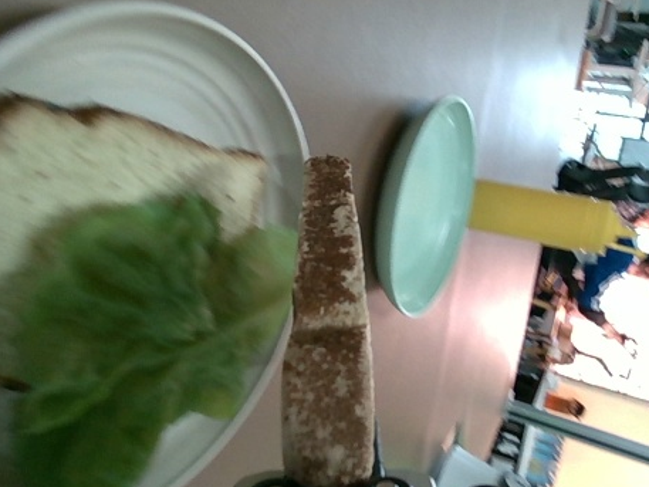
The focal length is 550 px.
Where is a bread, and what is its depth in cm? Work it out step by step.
Pixel: (325, 396)
Opposite edges: (284, 364), (371, 364)
Size in pixels = 371 - 284 = 87 px
True size ≈ 2.0 cm
Distance = focal length × true size / size in pixels = 550 × 2.0 / 87 = 12.6 cm
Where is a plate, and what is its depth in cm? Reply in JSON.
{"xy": [159, 63], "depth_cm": 20.7}
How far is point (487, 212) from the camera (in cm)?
63.9
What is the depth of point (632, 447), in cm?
135.5
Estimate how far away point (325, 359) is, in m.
0.128
